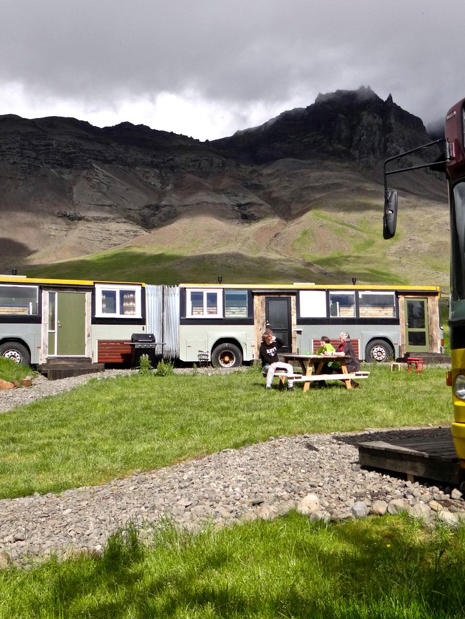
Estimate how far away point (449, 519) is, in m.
4.62
